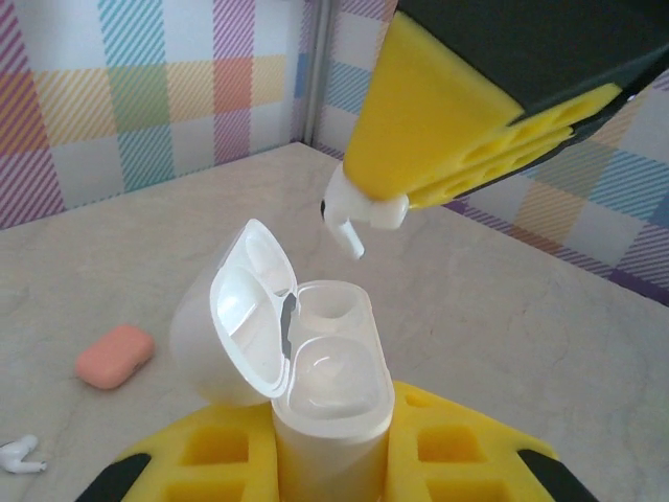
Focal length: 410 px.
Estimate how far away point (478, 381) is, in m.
0.410
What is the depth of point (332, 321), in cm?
8.9
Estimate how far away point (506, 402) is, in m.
0.394
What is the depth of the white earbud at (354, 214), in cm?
10.7
